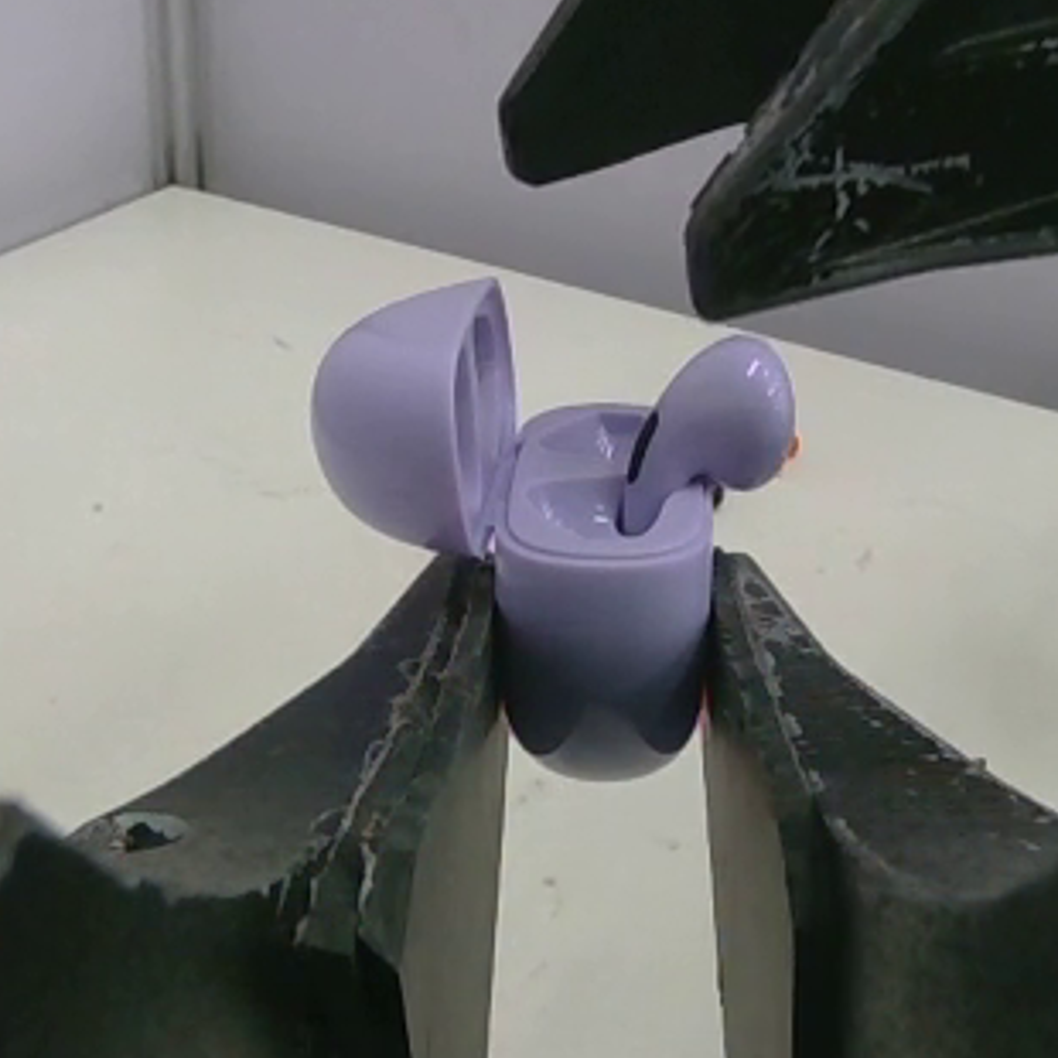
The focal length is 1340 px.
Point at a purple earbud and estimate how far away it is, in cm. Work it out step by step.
Pixel: (721, 424)
Edges: (631, 457), (790, 393)
Size in the image = √((790 − 631)² + (457 − 393)²) = 171 px
Physical size ≈ 1.6 cm
Distance from the camera = focal length × physical size / size in the image = 1340 × 1.6 / 171 = 12.5 cm
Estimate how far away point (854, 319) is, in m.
0.82
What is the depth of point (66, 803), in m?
0.42
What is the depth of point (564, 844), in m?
0.43
